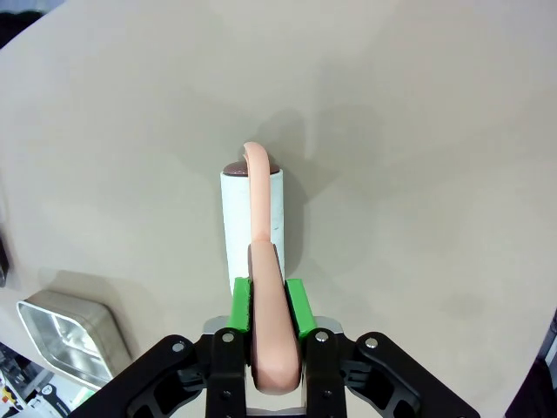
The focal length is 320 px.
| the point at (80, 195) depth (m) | 0.30 |
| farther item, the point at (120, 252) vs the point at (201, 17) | point at (120, 252) |
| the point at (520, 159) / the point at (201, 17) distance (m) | 0.28 |
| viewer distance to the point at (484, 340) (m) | 0.26 |
